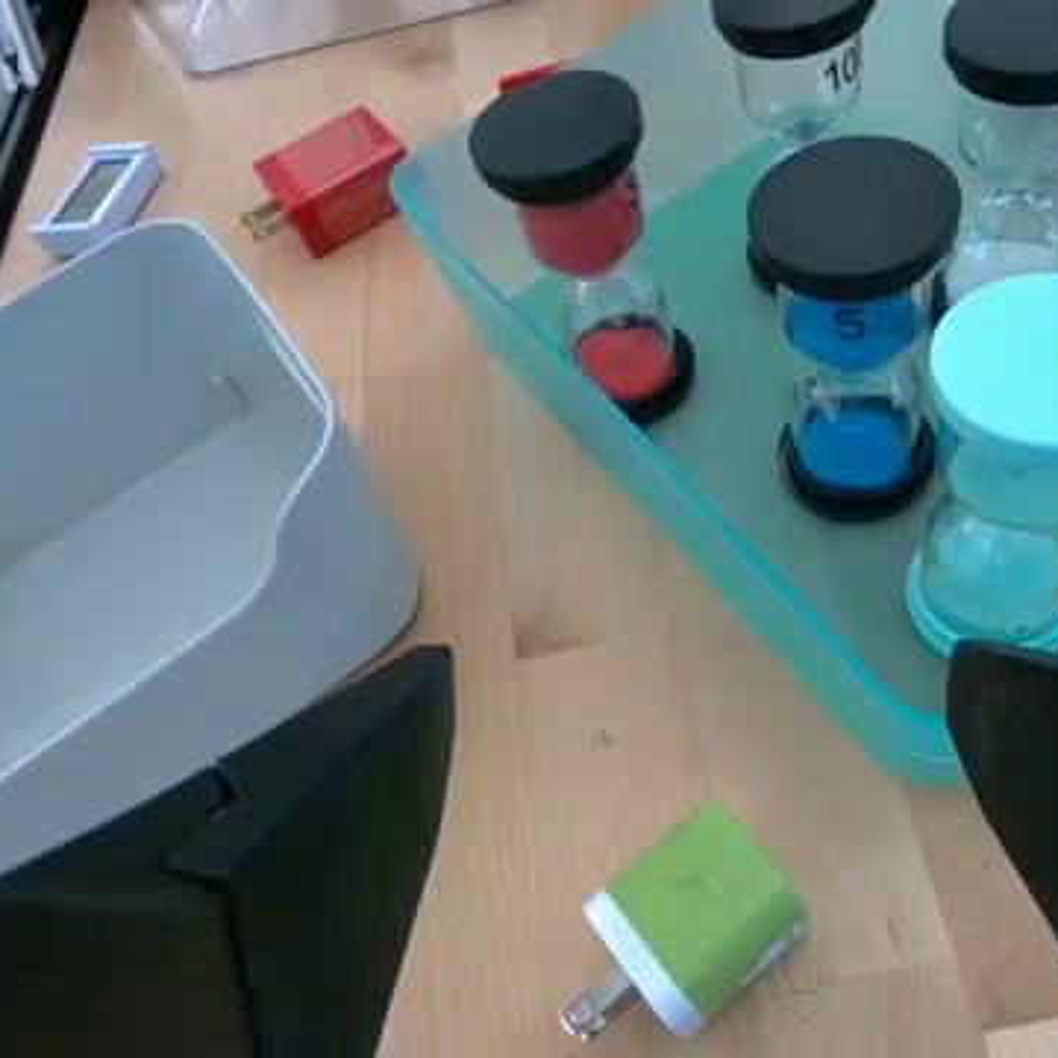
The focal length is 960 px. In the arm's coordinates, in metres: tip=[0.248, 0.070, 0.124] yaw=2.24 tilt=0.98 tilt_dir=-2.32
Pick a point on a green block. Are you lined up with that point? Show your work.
Green block: pixel (695, 909)
Going straight down, the gripper lands at: (794, 911)
Offset right in the image ~ -0.021 m
Offset up in the image ~ 0.000 m
Image right, in the arm's axes = (cos(yaw), sin(yaw)) = (cos(2.24), sin(2.24)) = (-0.620, 0.784)
Image up, in the arm's axes = (-sin(yaw), cos(yaw)) = (-0.784, -0.620)
Move = offset right * image right + offset up * image up = -0.021 * (-0.620, 0.784) + 0.000 * (-0.784, -0.620) = (0.013, -0.016) m
Target = tip + move = (0.248, 0.070) + (0.013, -0.016) = (0.261, 0.054) m
Distance to move = sqrt(0.013**2 + (-0.016)**2) = 0.021 m
Lined up (within 0.02 m)? 0.021 >= 0.02, so no
